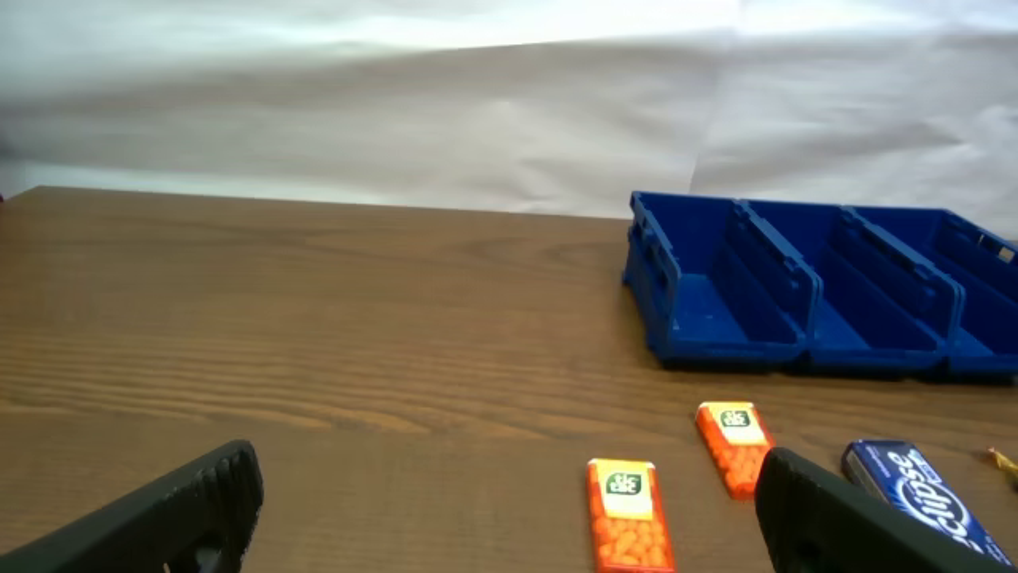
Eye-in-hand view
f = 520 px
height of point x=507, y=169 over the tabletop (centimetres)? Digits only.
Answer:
5.5
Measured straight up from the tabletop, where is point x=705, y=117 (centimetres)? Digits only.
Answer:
12.8
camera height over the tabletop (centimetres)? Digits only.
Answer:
25.1
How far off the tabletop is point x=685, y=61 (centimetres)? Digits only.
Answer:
18.2
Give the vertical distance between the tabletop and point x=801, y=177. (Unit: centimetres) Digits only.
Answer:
6.9
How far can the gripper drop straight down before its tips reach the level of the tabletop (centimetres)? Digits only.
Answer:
17.0
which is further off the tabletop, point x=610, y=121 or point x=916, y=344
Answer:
point x=610, y=121
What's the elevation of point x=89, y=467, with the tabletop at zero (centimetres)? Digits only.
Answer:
0.0
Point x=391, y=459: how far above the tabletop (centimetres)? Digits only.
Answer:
0.0
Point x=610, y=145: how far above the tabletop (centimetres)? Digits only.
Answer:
9.1
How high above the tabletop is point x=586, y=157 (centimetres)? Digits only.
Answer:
7.6
